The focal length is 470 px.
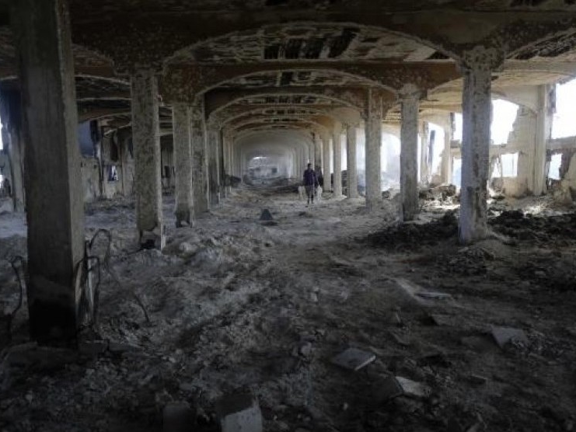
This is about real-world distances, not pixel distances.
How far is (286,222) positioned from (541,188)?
35.2 ft

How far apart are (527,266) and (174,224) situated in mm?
9519

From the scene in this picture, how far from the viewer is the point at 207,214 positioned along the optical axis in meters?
15.8

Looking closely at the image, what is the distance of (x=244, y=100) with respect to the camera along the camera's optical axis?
1891 cm

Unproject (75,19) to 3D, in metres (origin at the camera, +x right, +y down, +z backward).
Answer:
(-3.77, -3.50, -8.45)

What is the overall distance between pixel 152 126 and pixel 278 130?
956 inches

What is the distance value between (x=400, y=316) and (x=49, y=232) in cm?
363

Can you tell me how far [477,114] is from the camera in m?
9.10

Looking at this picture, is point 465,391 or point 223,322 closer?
point 465,391

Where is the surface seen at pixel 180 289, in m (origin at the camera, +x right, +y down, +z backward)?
(-1.45, 0.99, -6.40)

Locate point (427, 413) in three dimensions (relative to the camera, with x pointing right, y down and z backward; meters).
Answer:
(0.93, 1.33, -3.18)

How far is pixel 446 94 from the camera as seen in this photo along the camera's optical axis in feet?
62.5

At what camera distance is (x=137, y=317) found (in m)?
5.28

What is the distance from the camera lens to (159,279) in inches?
274

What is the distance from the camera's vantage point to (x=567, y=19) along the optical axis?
857 cm

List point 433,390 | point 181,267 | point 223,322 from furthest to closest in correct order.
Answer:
point 181,267 > point 223,322 > point 433,390

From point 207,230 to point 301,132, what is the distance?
23142mm

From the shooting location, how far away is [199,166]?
15113mm

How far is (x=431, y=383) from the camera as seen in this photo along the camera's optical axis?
3.62 m

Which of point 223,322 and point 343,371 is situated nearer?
point 343,371

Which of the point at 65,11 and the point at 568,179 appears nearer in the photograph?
the point at 65,11

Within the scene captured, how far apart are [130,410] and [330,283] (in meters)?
3.90

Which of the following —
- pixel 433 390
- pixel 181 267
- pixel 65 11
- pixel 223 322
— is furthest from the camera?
pixel 181 267
